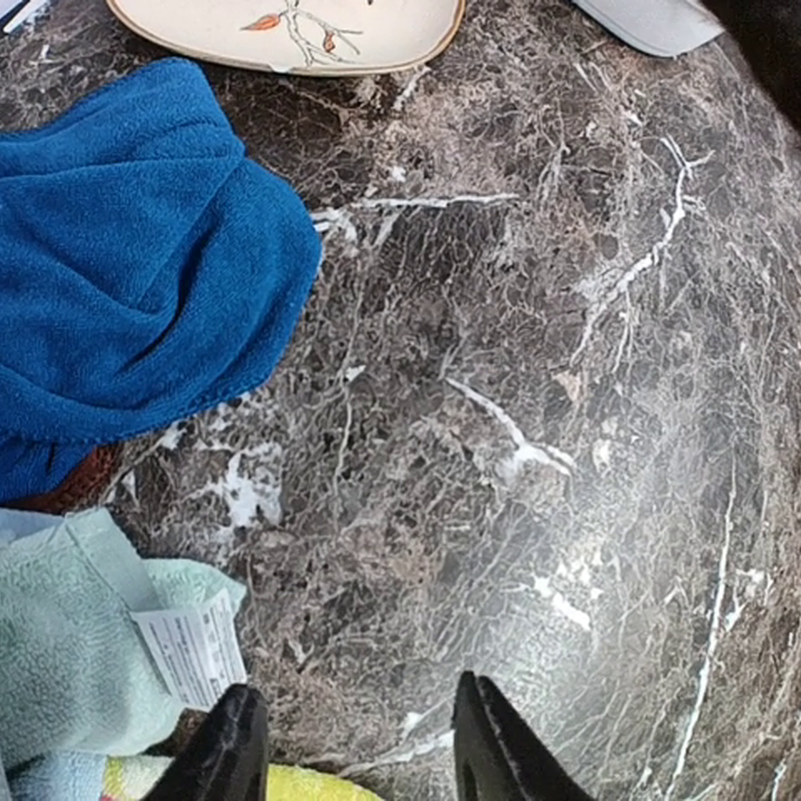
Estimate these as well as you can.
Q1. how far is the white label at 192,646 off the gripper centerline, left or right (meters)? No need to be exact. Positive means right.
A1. -0.04

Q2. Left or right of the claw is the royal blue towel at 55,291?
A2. left

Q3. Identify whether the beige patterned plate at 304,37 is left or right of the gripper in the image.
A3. left

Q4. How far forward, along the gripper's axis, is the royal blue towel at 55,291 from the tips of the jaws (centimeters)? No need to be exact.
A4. 11

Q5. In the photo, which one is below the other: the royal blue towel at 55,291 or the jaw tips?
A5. the jaw tips

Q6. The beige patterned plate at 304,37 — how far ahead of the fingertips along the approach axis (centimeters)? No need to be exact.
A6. 24

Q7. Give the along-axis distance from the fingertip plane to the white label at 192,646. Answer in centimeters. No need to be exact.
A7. 3

